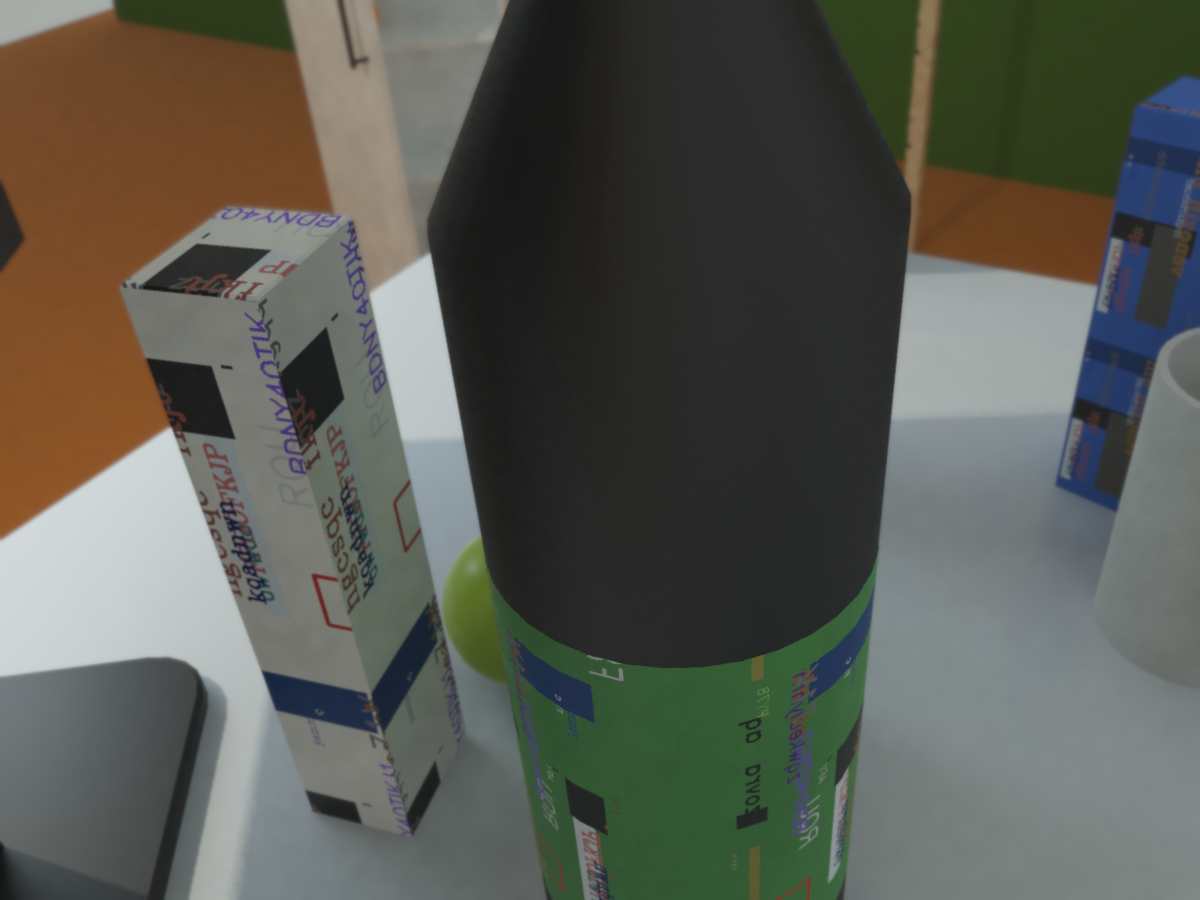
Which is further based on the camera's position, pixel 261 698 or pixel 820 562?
pixel 261 698

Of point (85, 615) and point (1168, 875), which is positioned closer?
point (1168, 875)

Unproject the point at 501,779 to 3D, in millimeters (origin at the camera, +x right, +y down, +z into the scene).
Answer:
(-34, 115, 386)

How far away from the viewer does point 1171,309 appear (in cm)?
41.4

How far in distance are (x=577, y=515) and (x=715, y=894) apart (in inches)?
4.56

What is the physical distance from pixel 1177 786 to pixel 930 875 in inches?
3.59

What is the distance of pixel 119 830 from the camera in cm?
36.8

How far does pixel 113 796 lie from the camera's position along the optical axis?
380mm

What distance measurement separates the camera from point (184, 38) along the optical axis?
4.516m

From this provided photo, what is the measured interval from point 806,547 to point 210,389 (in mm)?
153

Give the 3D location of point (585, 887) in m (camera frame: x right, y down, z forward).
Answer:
(-0.004, 0.108, 0.275)

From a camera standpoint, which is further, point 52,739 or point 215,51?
point 215,51

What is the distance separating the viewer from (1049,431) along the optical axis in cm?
52.3

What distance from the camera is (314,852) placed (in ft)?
1.207

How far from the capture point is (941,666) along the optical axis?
41.2 centimetres

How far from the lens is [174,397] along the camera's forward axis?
0.278 m

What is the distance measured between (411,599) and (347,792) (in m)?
0.073
